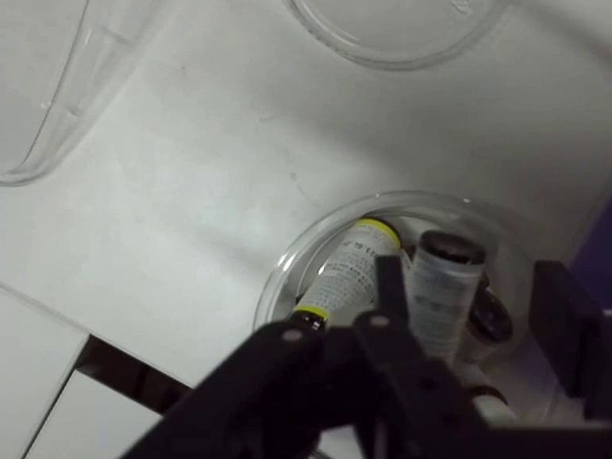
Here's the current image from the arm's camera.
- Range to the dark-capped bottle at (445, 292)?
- Roughly 19.5 centimeters.
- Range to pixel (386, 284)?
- Roughly 14.7 centimeters.
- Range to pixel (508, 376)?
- Roughly 28.5 centimeters.
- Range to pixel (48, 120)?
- Roughly 29.2 centimeters.
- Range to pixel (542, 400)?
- Roughly 28.4 centimeters.
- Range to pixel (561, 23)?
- Roughly 27.2 centimeters.
